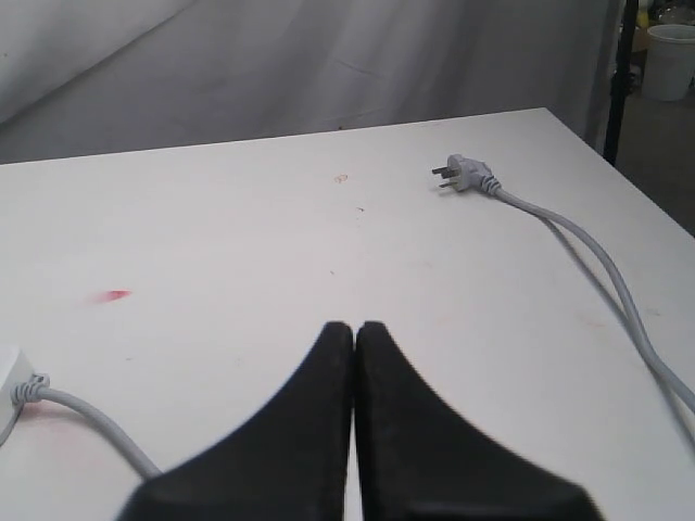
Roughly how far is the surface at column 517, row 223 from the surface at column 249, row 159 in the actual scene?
About 0.31 m.
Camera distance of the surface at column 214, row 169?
About 0.61 m.
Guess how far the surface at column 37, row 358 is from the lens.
About 0.38 m.
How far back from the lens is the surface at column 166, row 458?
About 0.30 m.
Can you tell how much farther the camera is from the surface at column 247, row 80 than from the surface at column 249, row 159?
About 0.28 m.
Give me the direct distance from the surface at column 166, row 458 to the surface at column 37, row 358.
About 0.14 m.
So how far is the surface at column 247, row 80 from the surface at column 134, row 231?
About 0.48 m.
